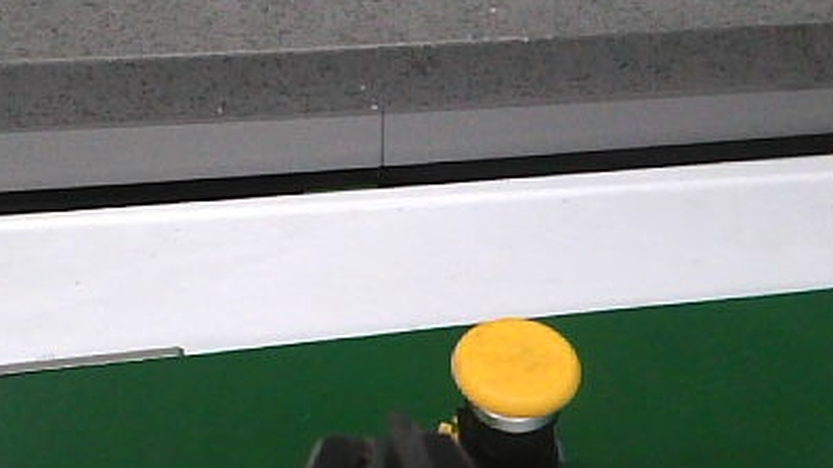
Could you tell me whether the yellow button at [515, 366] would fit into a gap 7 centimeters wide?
Yes
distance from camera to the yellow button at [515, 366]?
It's about 30.1 centimeters away.
